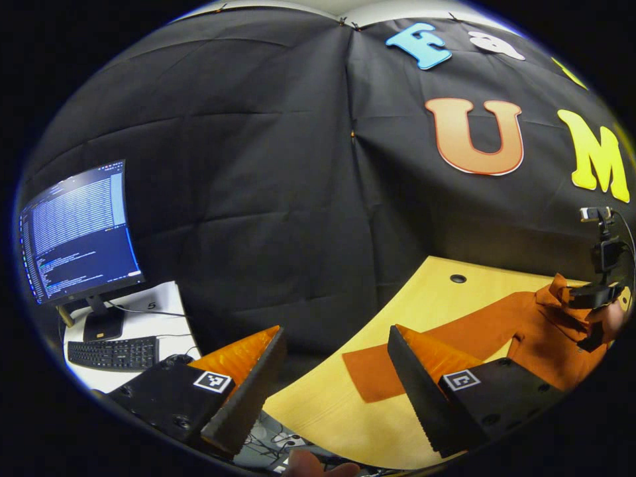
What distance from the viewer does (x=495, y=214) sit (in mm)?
449

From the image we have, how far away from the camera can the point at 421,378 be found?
0.236ft

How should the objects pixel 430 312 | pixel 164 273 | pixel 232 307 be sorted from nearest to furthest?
1. pixel 430 312
2. pixel 164 273
3. pixel 232 307

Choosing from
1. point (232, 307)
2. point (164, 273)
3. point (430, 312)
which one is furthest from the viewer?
point (232, 307)

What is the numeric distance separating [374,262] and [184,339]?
2.353 ft

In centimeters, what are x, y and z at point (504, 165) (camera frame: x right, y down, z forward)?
(50.7, -23.8, 38.2)

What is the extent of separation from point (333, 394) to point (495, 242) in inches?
24.91

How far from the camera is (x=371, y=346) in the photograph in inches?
13.54

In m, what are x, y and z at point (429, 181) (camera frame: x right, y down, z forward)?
(0.340, -0.205, 0.568)

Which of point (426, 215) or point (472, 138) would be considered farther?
point (426, 215)

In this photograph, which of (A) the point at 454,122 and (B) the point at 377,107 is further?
(B) the point at 377,107

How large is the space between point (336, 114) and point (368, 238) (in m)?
0.519

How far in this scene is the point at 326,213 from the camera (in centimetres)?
68.8

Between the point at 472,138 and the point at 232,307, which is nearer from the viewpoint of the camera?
the point at 472,138

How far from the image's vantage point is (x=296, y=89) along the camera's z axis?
1.844 ft

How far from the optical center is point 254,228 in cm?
63.7

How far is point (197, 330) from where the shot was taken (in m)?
0.626

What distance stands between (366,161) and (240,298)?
0.682 metres

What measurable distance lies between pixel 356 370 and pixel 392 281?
54.0cm

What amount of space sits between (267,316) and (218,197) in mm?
483

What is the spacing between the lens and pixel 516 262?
445mm

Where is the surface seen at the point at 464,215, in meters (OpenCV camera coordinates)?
(0.439, -0.083, 0.528)

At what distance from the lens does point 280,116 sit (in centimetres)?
57.7
